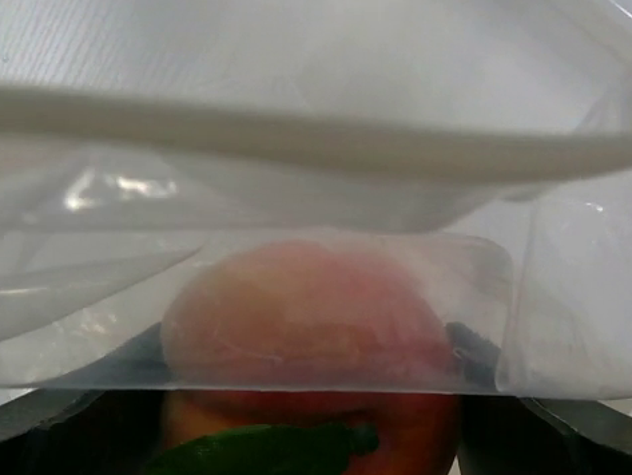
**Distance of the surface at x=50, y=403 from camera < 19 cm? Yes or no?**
yes

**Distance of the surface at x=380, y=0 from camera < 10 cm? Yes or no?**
no

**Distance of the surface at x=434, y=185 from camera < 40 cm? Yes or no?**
yes

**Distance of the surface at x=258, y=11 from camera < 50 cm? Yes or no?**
yes

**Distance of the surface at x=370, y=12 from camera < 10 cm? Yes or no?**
no

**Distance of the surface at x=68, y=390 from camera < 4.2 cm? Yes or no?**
no

